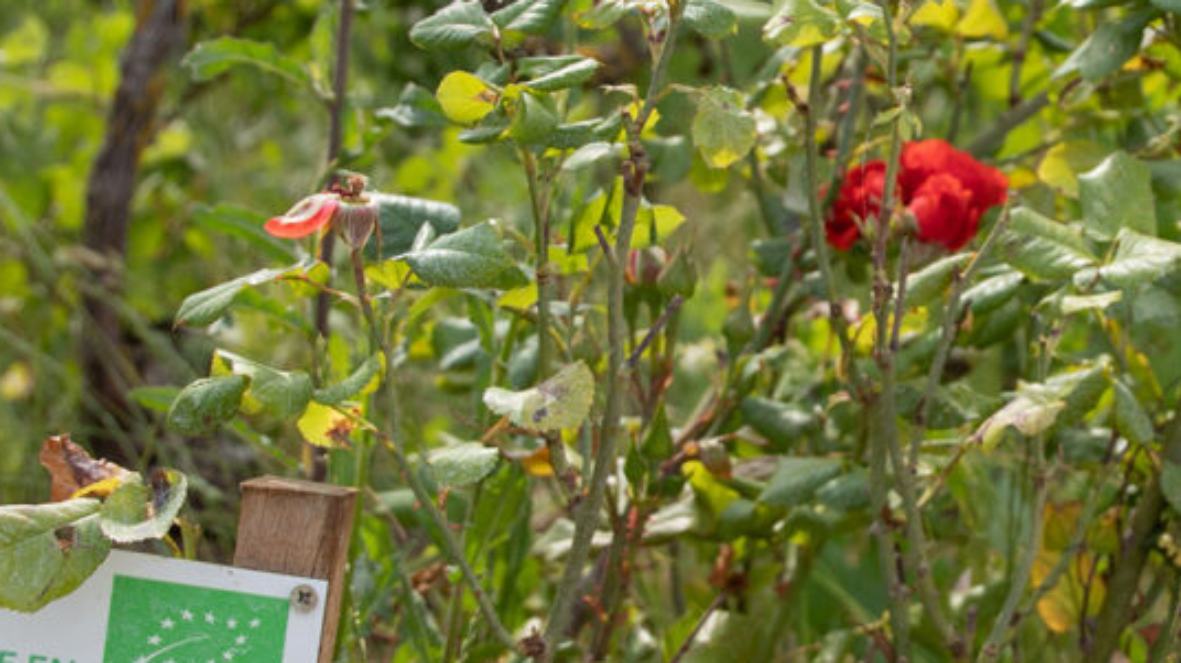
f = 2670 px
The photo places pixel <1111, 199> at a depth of 1217 mm.
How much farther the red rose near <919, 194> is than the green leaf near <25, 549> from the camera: 187 mm.
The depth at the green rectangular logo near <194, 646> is 1137 mm.
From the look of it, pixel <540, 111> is 1090 mm from the camera.
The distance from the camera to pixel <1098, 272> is 1165 mm.
